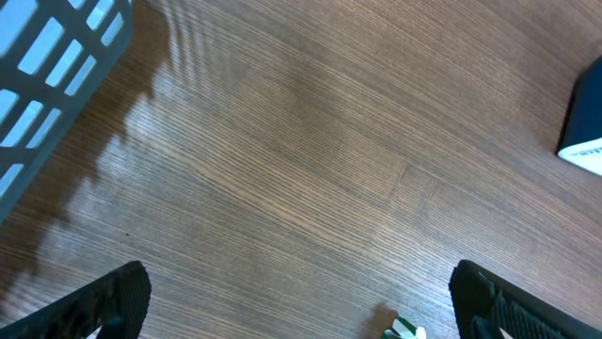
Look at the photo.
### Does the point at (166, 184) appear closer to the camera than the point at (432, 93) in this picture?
Yes

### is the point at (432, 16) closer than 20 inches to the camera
Yes

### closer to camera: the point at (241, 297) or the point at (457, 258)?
The point at (241, 297)

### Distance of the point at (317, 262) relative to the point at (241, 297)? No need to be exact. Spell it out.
Three inches

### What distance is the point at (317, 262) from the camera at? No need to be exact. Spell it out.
Ten inches

